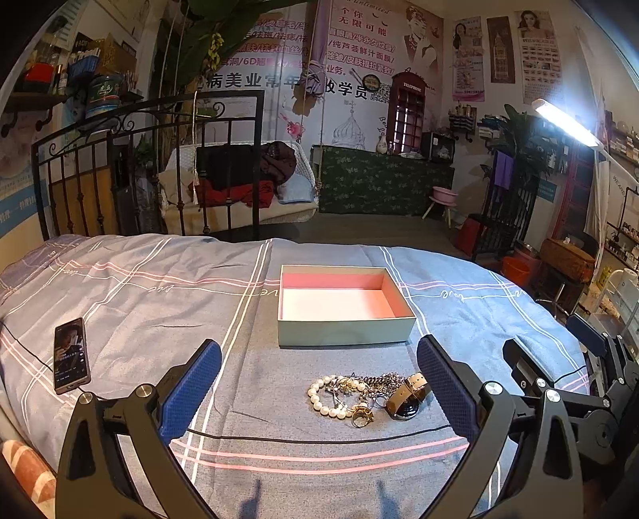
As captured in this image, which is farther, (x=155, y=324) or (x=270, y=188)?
(x=270, y=188)

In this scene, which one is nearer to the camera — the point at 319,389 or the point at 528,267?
the point at 319,389

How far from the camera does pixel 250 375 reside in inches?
10.90

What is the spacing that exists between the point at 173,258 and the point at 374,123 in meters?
3.000

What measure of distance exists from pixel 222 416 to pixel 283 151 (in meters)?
1.934

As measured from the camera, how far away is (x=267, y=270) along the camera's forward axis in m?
0.517

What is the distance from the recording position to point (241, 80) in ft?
6.452

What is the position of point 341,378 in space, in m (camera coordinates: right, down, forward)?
(0.028, 0.136, 0.282)

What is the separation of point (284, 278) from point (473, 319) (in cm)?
37.6

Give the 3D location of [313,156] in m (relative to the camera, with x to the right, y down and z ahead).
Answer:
(-0.067, -1.282, 2.594)

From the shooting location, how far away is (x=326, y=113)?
245.0 cm

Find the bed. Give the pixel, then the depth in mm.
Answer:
(140, 288), 413 mm

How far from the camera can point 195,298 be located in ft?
1.356

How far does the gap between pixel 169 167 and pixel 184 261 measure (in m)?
1.471

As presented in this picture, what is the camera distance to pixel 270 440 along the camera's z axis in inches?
7.71

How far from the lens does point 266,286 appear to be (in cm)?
46.9

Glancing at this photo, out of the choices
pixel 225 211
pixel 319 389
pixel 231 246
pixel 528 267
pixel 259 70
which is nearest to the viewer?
pixel 319 389

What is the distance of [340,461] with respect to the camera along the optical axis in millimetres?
180
